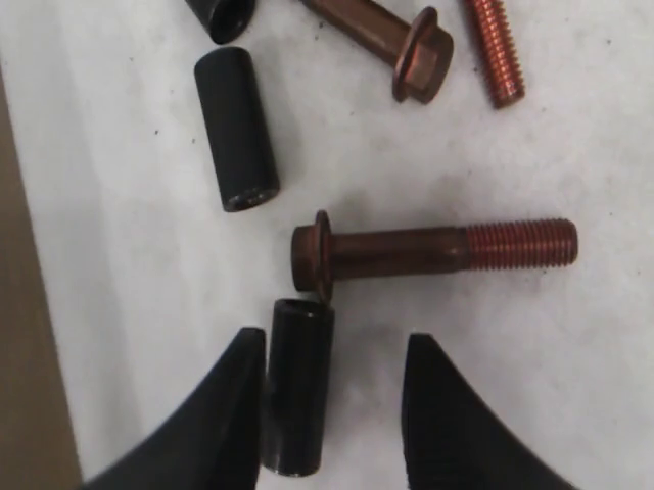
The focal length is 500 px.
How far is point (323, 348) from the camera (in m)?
0.129
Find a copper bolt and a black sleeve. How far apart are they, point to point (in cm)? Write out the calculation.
Copper bolt: at (429, 250), depth: about 12.6 cm
Black sleeve: at (297, 386), depth: about 12.6 cm
Offset across the image: about 4.7 cm
Depth offset = 12.6 - 12.6 = 0.0 cm
Straight-line distance = sqrt(offset across the image^2 + depth offset^2) = sqrt(4.7^2 + 0.0^2) = 4.7 cm
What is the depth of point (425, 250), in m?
0.126
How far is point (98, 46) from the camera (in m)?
0.162
